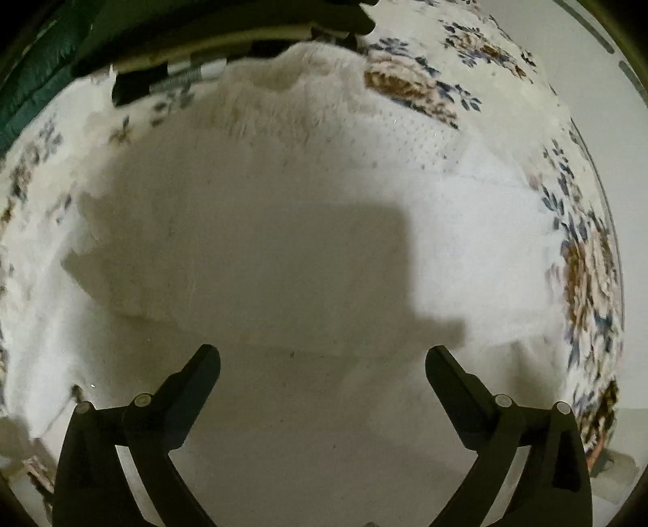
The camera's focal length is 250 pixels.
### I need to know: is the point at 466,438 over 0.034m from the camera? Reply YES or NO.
YES

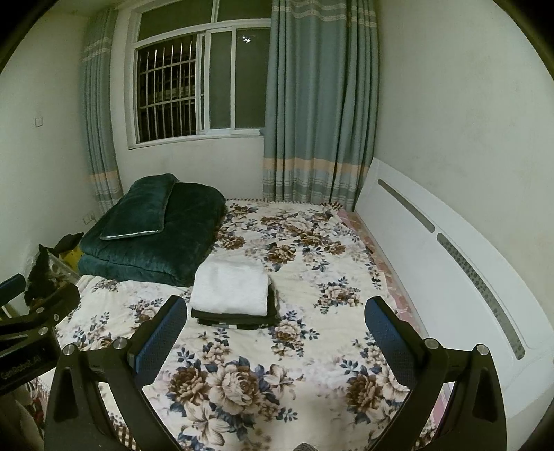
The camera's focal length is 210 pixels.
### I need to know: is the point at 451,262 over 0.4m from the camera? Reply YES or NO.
YES

